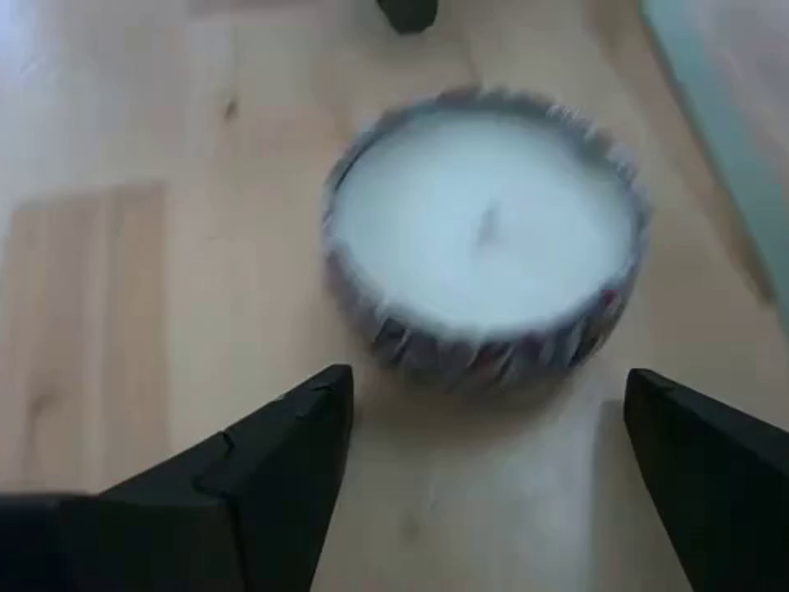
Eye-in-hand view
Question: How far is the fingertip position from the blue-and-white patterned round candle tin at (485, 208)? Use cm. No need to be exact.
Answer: about 4 centimetres

